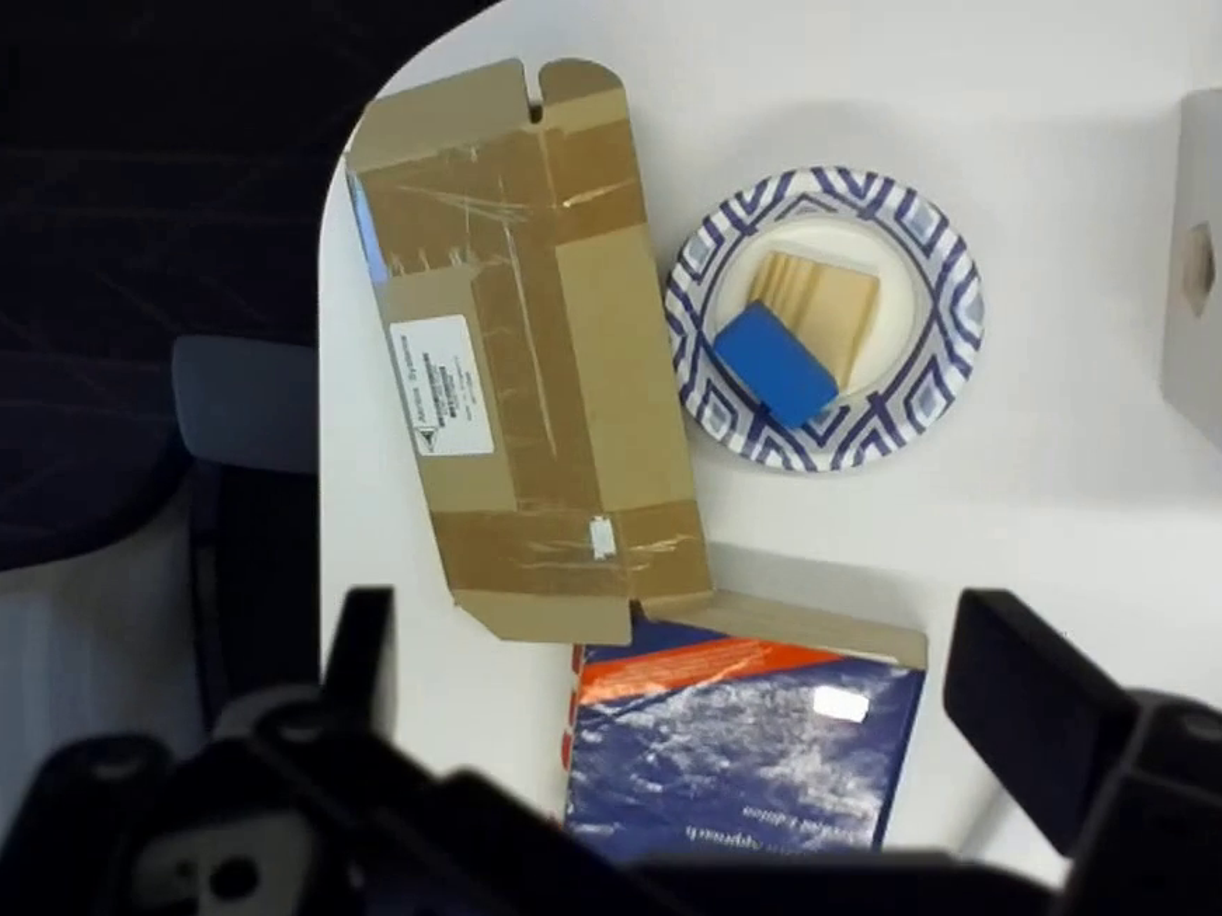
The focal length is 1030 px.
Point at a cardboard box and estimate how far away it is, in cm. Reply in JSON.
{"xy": [539, 365], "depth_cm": 52.0}
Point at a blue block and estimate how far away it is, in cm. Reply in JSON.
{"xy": [776, 365], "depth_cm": 52.0}
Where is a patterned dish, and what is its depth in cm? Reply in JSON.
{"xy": [951, 303], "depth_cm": 49.0}
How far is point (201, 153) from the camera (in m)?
1.36
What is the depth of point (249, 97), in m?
1.31
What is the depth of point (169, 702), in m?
0.95
